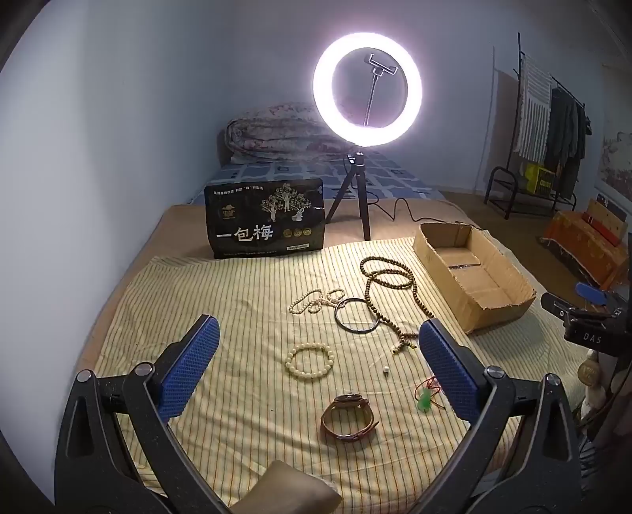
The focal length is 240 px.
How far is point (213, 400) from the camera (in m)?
0.234
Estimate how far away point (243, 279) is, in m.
0.423
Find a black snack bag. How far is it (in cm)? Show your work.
Location: (251, 218)
Endpoints: (206, 221), (324, 215)
Size in pixels = √((324 - 206)² + (221 - 215)²) = 118 px
Physical size ≈ 23.3 cm
Distance = focal length × physical size / size in pixels = 240 × 23.3 / 118 = 47.4 cm
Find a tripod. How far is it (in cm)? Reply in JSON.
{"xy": [356, 159], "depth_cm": 51.1}
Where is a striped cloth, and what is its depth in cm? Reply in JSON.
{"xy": [249, 414], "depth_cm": 22.7}
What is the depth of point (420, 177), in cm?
188.5
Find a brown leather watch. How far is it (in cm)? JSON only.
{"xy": [345, 400], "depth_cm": 23.5}
